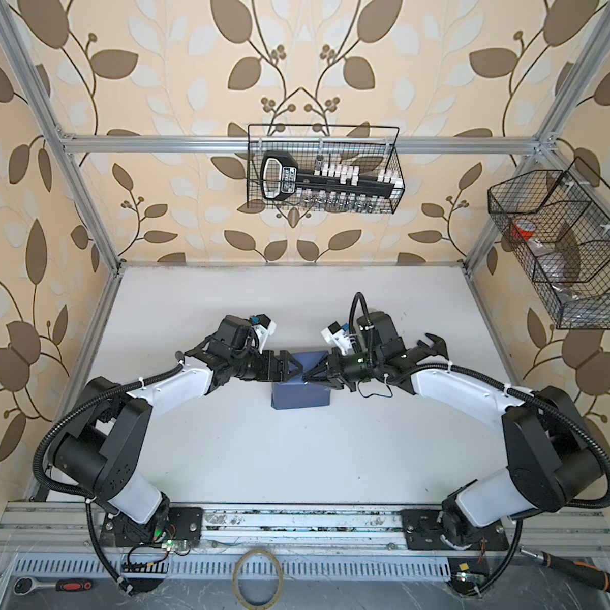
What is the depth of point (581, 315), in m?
0.667
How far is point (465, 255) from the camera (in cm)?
123.5
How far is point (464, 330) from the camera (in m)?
1.065
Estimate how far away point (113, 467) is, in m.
0.447
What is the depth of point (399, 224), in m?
1.137
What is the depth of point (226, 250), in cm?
121.8
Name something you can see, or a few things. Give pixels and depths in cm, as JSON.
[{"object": "aluminium mounting rail", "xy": [566, 529], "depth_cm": 76.1}]
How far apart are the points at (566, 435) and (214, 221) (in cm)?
94.9
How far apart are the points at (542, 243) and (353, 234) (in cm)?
48.9
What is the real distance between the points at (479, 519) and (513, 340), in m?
0.628
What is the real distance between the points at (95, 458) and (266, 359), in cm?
40.1
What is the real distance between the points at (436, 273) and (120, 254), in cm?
104.5
